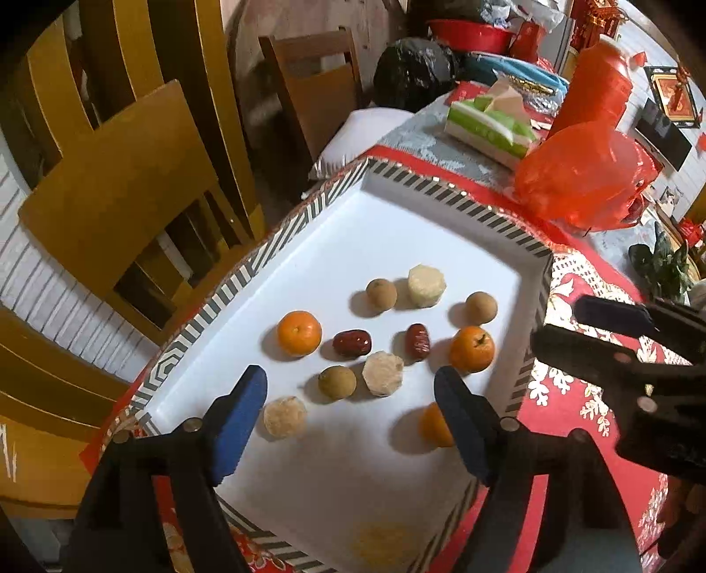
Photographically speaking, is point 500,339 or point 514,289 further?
point 514,289

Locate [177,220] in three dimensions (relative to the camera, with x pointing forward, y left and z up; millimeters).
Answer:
(591, 459, 200)

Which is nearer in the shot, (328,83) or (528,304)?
(528,304)

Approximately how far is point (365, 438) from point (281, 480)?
6.5 cm

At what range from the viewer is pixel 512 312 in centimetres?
21.8

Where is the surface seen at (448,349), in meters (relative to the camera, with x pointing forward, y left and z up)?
(0.200, -0.077, -0.042)

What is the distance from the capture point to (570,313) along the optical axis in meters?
0.220

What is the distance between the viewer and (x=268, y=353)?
195 millimetres

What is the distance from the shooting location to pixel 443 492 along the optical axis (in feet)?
0.474

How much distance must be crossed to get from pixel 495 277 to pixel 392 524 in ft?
0.754

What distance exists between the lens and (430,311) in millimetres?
217

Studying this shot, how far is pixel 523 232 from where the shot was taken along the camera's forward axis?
0.733ft

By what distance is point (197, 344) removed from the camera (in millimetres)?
182

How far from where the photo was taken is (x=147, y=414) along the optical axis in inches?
5.67

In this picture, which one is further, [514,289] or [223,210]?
[223,210]

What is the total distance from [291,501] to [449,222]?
0.288 metres

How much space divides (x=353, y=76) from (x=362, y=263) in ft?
2.674
